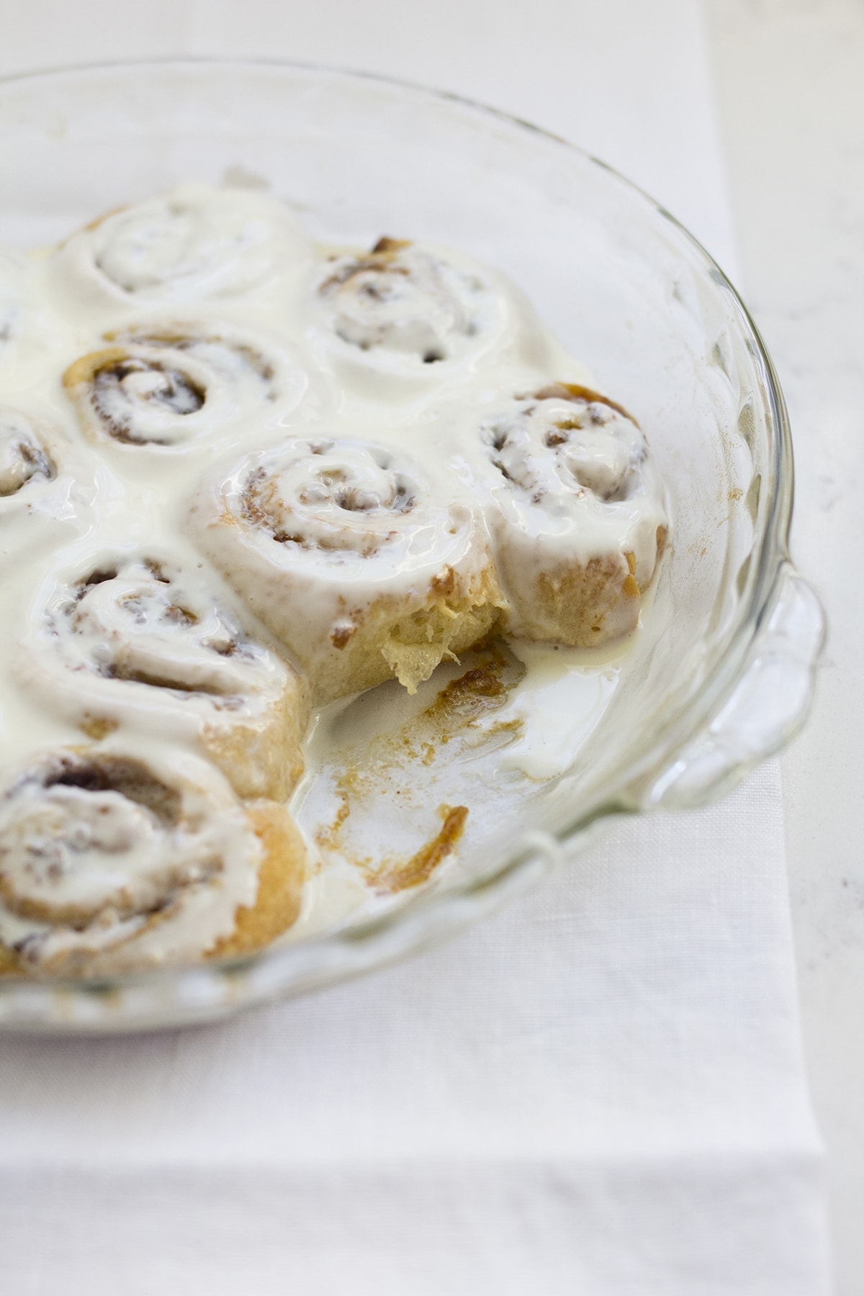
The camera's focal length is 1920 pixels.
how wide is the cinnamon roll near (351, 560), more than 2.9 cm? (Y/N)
Y
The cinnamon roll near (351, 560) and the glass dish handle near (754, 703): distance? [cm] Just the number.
10.5
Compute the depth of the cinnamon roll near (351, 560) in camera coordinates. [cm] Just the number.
45.9
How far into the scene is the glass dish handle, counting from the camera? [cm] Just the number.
41.2
